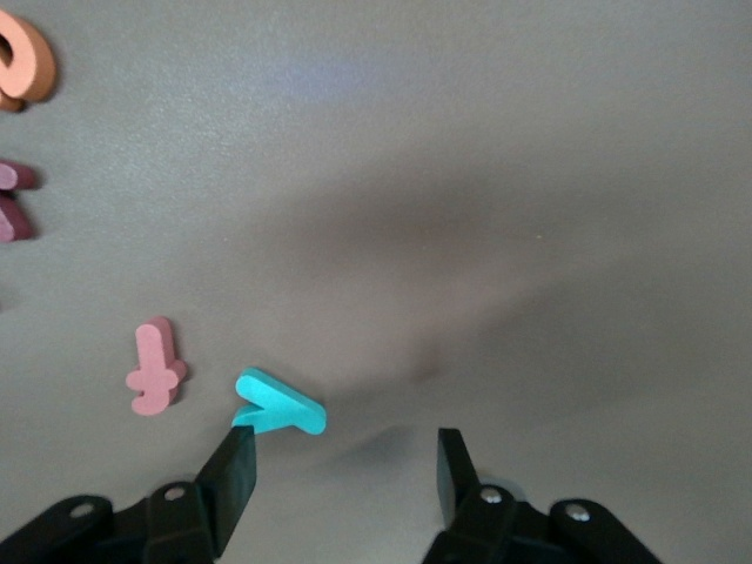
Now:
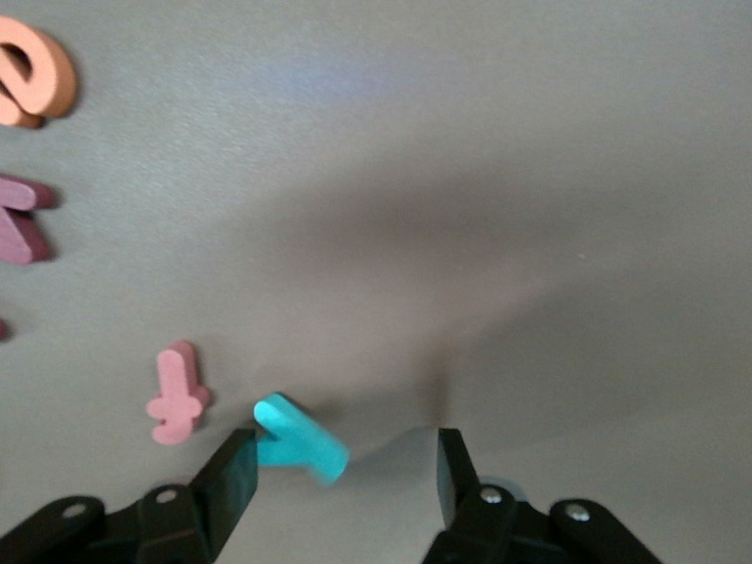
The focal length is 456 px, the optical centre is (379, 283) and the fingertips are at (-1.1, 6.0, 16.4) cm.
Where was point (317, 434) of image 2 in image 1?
[301, 405]
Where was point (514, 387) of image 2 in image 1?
[500, 377]
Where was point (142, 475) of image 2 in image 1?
[122, 446]
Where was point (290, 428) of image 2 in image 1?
[273, 398]
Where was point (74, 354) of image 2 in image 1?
[56, 329]
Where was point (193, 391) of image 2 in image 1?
[170, 365]
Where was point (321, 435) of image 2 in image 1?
[305, 406]
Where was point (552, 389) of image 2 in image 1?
[537, 379]
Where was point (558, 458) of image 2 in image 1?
[545, 447]
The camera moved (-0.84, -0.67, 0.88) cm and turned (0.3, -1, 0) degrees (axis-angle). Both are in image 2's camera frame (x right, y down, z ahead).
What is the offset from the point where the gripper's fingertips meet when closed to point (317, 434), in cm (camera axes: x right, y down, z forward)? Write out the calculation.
Same point in image 1: (301, 405)
Lens distortion: small
Corrected for the turn = (301, 405) rotated by (-0.3, 1, 0) degrees = (309, 407)
Shift in y = 407 - 434 = -27 px
Pixels from centre = 407 - 283 = 124 px
Depth = (focal length × move down - pixels from centre × move ahead) / shift = (456 × (-0.67) - 124 × 0.88) / (-27) = (-305.52 - 109.12) / (-27) = -414.64 / (-27) = 15.4 cm
Right of the camera = (x - centre x) × depth / focal length = (317 - 379) × 15.4 / 456 = -2.1 cm
Down from the camera = (y - centre y) × depth / focal length = (434 - 283) × 15.4 / 456 = 5.1 cm
Offset = (right, down, depth) - fingertips = (-2.1, 5.1, 15.4) - (-1.1, 6.0, 16.4) = (-1.0, -0.9, -1.0) cm
Between the fingers? yes
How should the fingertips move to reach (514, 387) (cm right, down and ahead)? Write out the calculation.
Same point in image 1: (500, 377)
Lens distortion: small
Corrected for the turn = (500, 377) rotated by (-0.3, 1, 0) degrees = (509, 380)
Shift in y = 380 - 387 = -7 px, too small to triangulate
Estimated depth ≈ 15.9 cm
Right of the camera = (x - centre x) × depth / focal length = (514 - 379) × 15.9 / 456 = 4.7 cm
Down from the camera = (y - centre y) × depth / focal length = (387 - 283) × 15.9 / 456 = 3.6 cm
Offset = (right, down, depth) - fingertips = (4.7, 3.6, 15.9) - (-1.1, 6.0, 16.4) = (5.8, -2.4, -0.5) cm
Between the fingers? no
